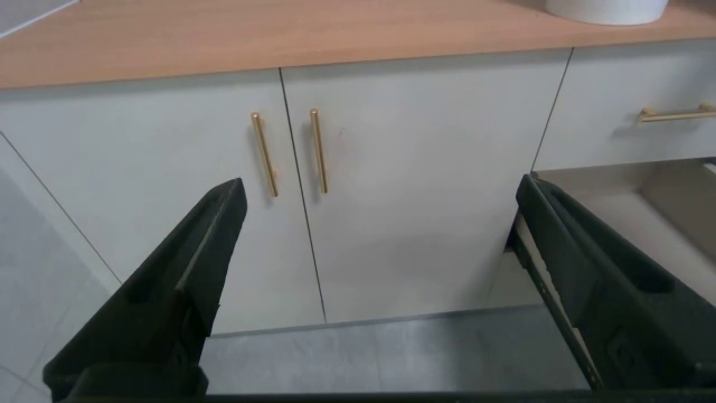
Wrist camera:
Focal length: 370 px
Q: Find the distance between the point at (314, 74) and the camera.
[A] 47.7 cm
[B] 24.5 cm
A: [A] 47.7 cm
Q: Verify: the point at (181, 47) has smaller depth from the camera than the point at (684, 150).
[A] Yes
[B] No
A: [A] Yes
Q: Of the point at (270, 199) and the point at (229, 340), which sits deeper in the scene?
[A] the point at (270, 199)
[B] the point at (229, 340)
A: [B] the point at (229, 340)
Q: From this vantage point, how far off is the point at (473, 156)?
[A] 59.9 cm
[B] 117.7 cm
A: [A] 59.9 cm
